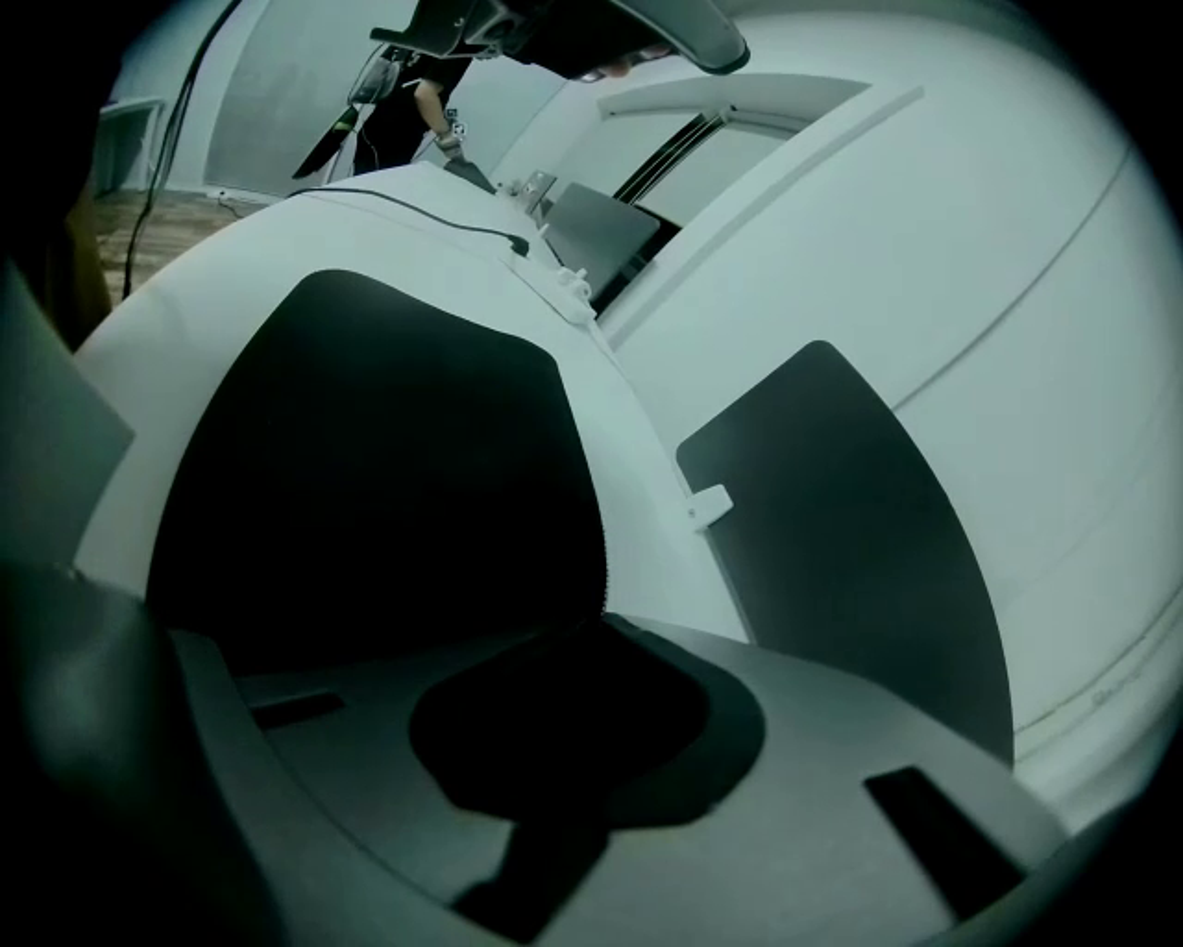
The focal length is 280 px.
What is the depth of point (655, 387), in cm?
55.2
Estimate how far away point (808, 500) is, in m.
0.24
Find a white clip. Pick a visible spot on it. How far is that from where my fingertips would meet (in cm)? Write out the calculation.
Where the fingertips would meet: pixel (576, 606), depth ~ 10.7 cm
White clip: pixel (712, 504), depth ~ 31.7 cm
Forward = object depth - fingertip depth = 31.7 - 10.7 = 21.0 cm
Right of the fingertips ~ 14.8 cm
Down from the fingertips ~ -1.8 cm
Total distance = sqrt(forward**2 + right**2 + down**2) = sqrt(21.0**2 + 14.8**2 + (-1.8)**2) = 25.8 cm
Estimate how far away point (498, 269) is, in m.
0.41
